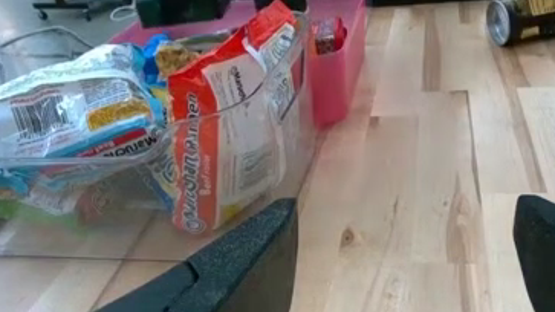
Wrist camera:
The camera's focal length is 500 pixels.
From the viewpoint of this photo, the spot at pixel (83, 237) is 0.358 m away.
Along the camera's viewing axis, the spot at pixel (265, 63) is 0.291 m out.
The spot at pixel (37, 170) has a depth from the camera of 0.321 m.
